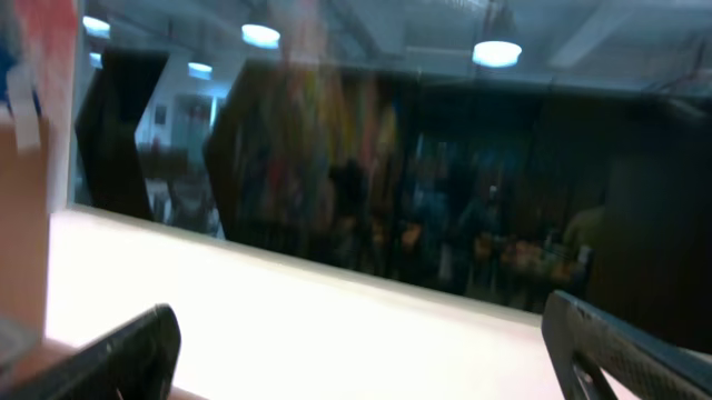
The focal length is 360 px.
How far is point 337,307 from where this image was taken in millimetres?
755

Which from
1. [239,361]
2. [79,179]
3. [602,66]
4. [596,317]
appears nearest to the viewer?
[596,317]

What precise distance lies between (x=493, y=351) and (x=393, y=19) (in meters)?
0.678

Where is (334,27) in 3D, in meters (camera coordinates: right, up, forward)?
(-0.039, 0.363, 0.761)

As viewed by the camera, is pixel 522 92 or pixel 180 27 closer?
pixel 522 92

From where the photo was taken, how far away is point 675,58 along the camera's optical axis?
619 mm

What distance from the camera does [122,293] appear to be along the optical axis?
2.981 feet

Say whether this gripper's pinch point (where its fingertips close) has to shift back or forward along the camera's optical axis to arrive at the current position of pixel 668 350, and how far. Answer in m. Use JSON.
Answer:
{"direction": "back", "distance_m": 0.033}

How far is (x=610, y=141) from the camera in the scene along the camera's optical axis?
0.654m

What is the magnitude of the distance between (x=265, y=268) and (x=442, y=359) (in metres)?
0.413

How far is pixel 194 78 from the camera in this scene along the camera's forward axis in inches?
33.57

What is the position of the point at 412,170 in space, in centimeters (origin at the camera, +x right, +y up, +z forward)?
(12.3, 5.8, 74.8)

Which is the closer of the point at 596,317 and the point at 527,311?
the point at 596,317

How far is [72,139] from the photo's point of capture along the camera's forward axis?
96.1 cm

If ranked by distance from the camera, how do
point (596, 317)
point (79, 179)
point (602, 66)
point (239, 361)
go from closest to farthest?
point (596, 317) → point (602, 66) → point (239, 361) → point (79, 179)

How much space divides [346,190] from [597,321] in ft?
2.347

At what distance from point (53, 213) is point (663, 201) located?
139.2 centimetres

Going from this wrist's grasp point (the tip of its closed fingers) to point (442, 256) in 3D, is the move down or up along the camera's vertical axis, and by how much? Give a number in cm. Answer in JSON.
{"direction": "down", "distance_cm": 8.5}

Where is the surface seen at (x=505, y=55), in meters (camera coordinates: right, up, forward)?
(0.291, 0.274, 0.684)

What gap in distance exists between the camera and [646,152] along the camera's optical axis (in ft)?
2.104

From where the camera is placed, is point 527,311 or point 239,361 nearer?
point 527,311

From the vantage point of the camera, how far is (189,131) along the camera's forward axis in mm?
868

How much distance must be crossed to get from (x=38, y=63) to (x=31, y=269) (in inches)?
20.39

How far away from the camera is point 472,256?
28.88 inches

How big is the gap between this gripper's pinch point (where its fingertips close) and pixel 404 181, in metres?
0.671

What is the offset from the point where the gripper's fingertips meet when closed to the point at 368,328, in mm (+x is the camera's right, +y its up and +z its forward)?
(33, -232, 645)

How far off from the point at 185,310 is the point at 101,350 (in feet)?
2.947
